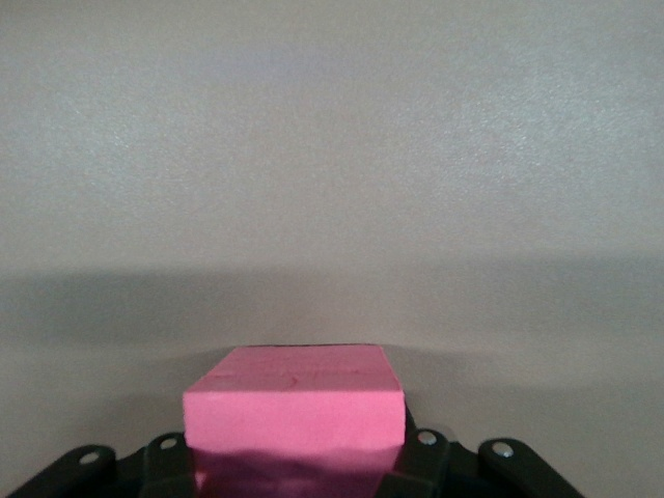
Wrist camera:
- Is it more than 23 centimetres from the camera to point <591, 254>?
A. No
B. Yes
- A.
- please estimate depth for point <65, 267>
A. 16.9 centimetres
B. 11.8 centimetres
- A.
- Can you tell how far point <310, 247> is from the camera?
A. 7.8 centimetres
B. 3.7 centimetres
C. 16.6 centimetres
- C.
